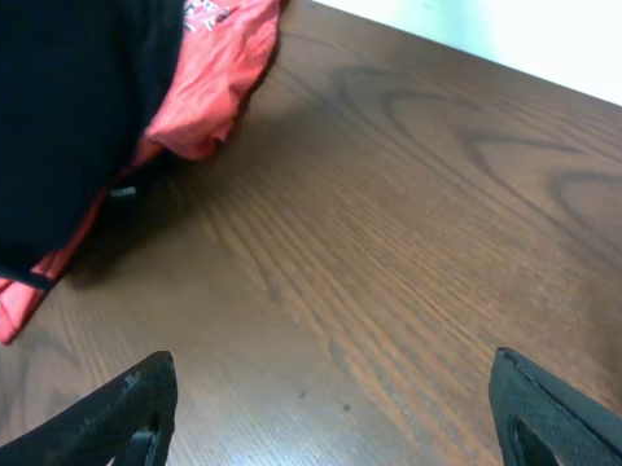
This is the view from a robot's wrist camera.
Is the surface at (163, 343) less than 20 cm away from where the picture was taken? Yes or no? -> No
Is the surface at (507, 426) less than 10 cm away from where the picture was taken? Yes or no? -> Yes
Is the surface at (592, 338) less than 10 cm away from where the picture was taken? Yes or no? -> No
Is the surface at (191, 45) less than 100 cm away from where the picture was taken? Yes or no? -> Yes
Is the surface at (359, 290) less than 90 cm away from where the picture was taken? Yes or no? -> Yes
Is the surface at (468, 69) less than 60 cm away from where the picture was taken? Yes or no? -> Yes
